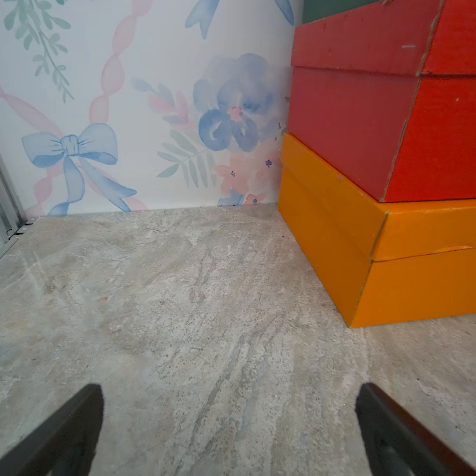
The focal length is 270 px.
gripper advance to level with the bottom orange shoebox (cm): 12.4
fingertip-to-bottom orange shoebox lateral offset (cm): 14.9 to the right
